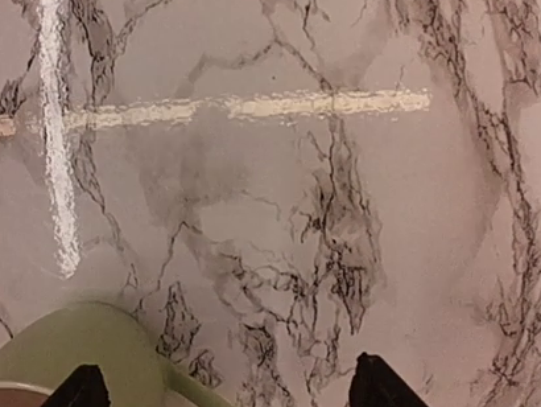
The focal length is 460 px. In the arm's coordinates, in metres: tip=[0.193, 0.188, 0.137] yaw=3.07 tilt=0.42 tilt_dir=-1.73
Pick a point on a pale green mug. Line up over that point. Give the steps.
Pale green mug: pixel (86, 332)
Spot straight below the gripper: (215, 248)
Gap right in the picture ≈ -0.055 m
Gap up in the picture ≈ -0.025 m
Picture right, in the arm's axes = (cos(yaw), sin(yaw)) = (cos(3.07), sin(3.07)) = (-0.997, 0.072)
Picture up, in the arm's axes = (-sin(yaw), cos(yaw)) = (-0.072, -0.997)
Move = gap right · picture right + gap up · picture up = -0.055 · (-0.997, 0.072) + (-0.025) · (-0.072, -0.997) = (0.057, 0.021) m
Target = tip + move = (0.193, 0.188) + (0.057, 0.021) = (0.250, 0.209) m
Length of the move = √(0.057² + 0.021²) = 0.061 m
Lined up already (within 0.02 m)? 0.061 ≥ 0.02, so no
